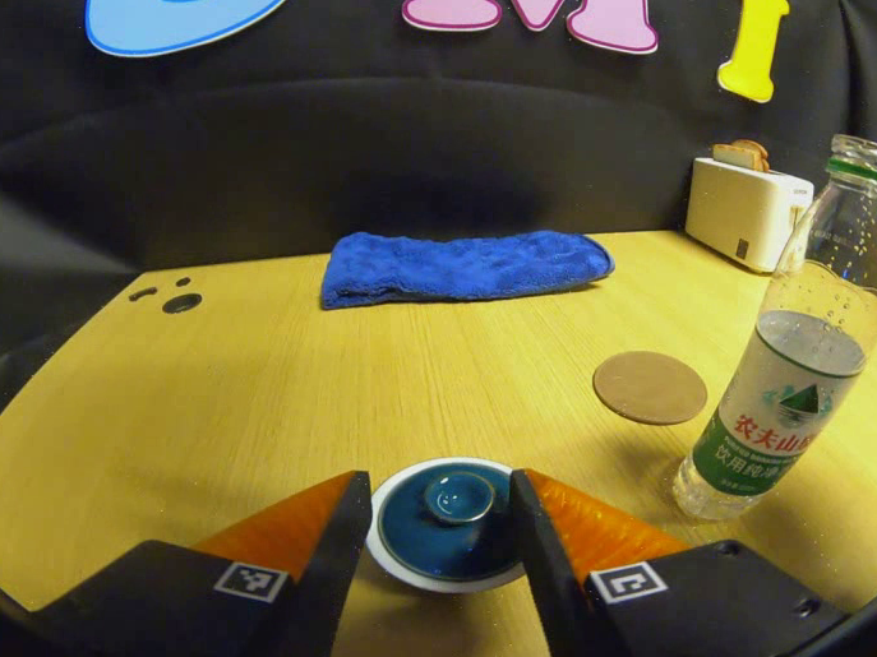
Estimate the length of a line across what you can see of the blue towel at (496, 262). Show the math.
Real size ≈ 32.2 cm
Opposite edges: (325, 272), (610, 256)
Apparent size = √((610 - 325)² + (272 - 256)²) = 285 px
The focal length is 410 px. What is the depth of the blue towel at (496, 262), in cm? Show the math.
Depth = focal length · real size / apparent size = 410 · 32.2 / 285 = 46.3 cm
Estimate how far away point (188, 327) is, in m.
0.395
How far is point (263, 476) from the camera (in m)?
0.217
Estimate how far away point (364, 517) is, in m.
0.131
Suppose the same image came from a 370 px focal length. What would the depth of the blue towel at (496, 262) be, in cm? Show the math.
Depth = focal length · real size / apparent size = 370 · 32.2 / 285 = 41.8 cm
